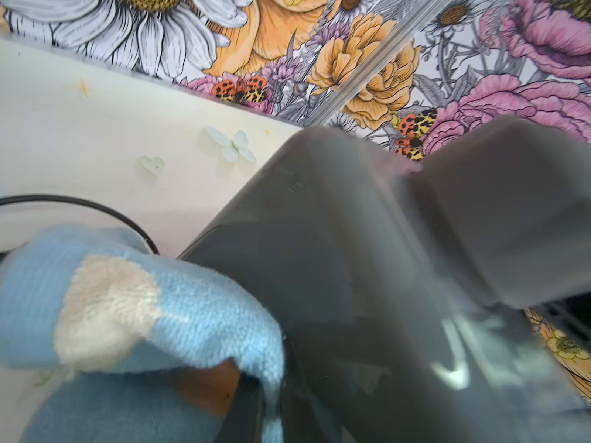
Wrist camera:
Q1. 0.03 metres: is the blue cloth at x=142, y=307 farther than that from the camera? Reply YES or NO.
A1. YES

Q2. Could you estimate how far the surface at x=73, y=154 is from the camera? Roughly is fine.
A2. 0.28 metres

Q3. Depth reading at the surface at x=75, y=51? Roughly is fine.
A3. 0.36 metres

Q4. whats closer to the camera the surface at x=215, y=37 or the surface at x=112, y=82
A4. the surface at x=112, y=82

Q5. What's the z-distance of the surface at x=431, y=119 from the camera? Roughly is fine.
A5. 0.67 metres

Q6. Can you tell how far the surface at x=424, y=275 is from the camera? Roughly is fine.
A6. 0.09 metres

Q7. Roughly how far is the blue cloth at x=142, y=307 from the surface at x=424, y=275 in the actual scene? Roughly is fine.
A7. 0.09 metres

Q8. I want to know how far the surface at x=551, y=186 is from the camera. Roughly is fine.
A8. 0.09 metres

